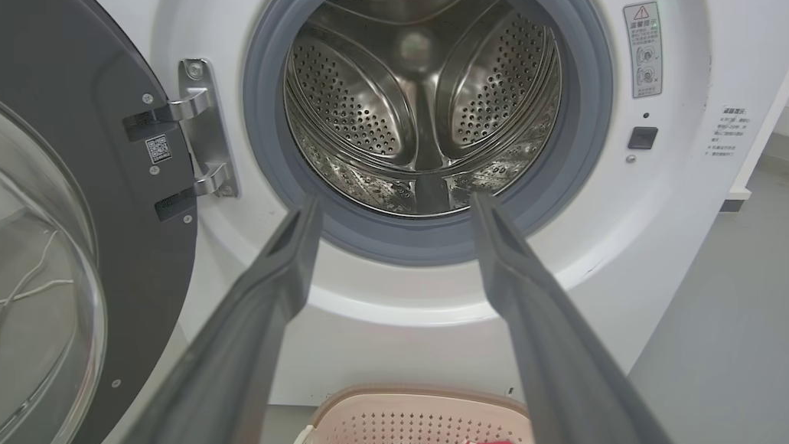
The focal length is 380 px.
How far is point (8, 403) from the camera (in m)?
0.252
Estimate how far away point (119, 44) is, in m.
0.256
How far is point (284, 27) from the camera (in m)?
0.307
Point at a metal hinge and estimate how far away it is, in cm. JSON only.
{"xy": [193, 110], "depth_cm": 32.0}
